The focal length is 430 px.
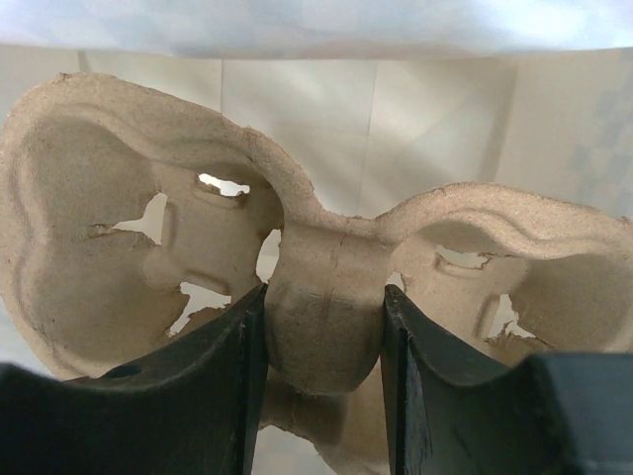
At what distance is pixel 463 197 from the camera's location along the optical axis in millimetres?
112

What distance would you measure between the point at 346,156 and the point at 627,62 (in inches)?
7.67

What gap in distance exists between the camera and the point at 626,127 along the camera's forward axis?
27.9 centimetres

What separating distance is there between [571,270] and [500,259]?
0.02 meters

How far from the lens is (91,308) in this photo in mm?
155

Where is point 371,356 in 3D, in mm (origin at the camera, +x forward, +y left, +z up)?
(124, -16, -35)

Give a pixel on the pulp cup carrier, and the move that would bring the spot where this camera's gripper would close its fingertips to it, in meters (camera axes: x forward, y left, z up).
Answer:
[322, 287], offset (-0.031, 0.001, 0.005)

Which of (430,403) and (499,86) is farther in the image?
(499,86)

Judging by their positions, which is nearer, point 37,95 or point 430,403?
point 430,403

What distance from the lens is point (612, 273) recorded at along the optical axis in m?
0.12

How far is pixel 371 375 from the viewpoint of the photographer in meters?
0.13

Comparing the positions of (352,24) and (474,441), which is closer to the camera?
(474,441)

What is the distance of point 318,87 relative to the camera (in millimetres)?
276

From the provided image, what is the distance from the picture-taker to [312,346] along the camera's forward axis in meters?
0.12

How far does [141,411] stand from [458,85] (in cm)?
27.3

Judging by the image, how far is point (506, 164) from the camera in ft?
0.95

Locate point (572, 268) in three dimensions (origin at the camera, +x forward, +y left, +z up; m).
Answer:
(0.135, -0.084, -0.010)

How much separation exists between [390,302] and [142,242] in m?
0.10
